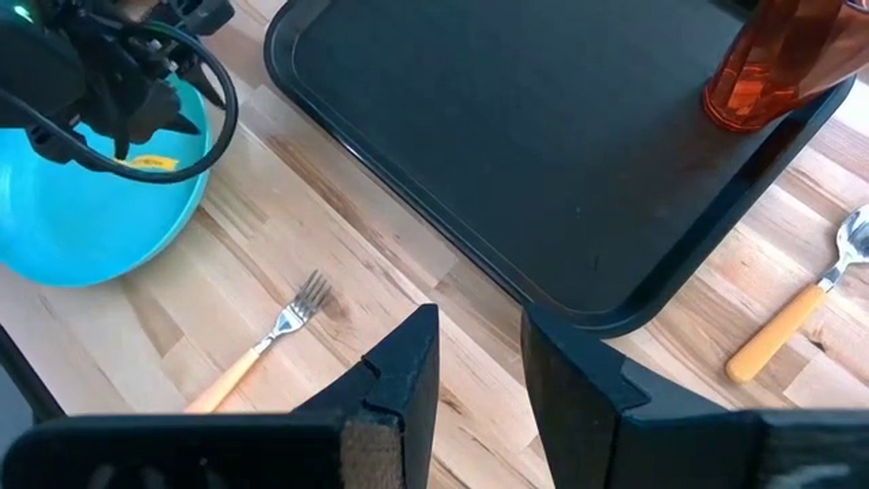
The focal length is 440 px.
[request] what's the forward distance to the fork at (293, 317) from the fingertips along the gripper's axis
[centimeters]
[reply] 25.9
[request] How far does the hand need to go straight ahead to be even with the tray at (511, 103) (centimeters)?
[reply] 33.8
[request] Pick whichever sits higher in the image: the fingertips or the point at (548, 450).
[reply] the fingertips
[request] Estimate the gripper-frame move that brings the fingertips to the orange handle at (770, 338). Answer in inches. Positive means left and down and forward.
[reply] [-9.6, 5.2, 7.8]
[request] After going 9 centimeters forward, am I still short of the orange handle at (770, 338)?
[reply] yep
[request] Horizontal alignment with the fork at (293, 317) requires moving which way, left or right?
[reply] left
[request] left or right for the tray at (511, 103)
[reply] right
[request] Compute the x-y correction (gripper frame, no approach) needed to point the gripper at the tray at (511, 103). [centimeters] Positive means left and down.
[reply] [-5.2, -3.5]
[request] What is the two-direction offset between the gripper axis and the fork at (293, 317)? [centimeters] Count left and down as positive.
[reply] [14.8, 14.8]
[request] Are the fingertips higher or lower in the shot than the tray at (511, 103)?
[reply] lower
